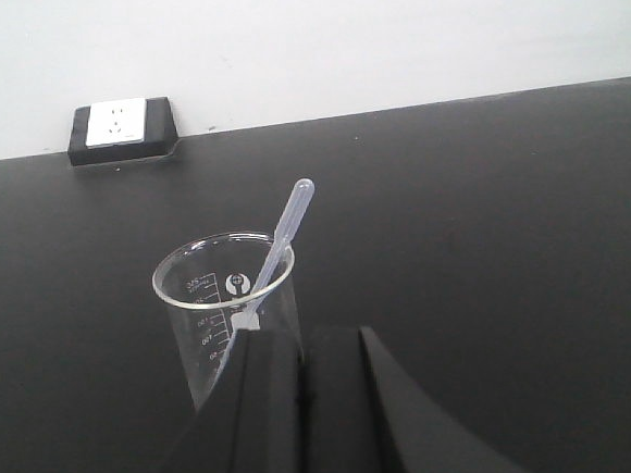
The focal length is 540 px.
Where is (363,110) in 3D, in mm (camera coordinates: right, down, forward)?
(77, -202, 859)

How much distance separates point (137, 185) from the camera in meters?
0.693

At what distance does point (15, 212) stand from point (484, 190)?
55.0 cm

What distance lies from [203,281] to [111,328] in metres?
0.142

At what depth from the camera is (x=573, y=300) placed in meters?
0.381

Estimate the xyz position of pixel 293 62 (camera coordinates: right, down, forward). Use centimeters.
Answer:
(-3.4, -26.8, 82.2)

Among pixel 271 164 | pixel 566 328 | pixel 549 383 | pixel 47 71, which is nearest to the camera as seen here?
pixel 549 383

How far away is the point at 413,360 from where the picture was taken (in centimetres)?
34.6

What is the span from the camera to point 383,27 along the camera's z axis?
804mm

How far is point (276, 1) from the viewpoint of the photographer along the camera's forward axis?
0.780m

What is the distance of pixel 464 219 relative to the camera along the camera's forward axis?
50.4 cm

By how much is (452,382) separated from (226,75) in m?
0.641

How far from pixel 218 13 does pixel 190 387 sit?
0.628 m

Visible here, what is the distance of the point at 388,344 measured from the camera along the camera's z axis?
36.3 centimetres

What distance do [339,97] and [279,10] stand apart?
0.520ft

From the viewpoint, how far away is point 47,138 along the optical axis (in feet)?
2.814

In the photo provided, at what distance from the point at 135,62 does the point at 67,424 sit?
62.2 centimetres

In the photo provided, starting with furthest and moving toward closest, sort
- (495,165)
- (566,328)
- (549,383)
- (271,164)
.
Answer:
(271,164)
(495,165)
(566,328)
(549,383)

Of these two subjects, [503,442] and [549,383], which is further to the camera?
[549,383]

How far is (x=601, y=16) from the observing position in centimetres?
81.5

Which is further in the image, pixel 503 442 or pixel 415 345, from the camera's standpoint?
pixel 415 345

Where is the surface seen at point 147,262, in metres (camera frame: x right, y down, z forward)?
(-0.158, 0.025, 0.505)

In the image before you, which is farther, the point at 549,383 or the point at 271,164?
the point at 271,164
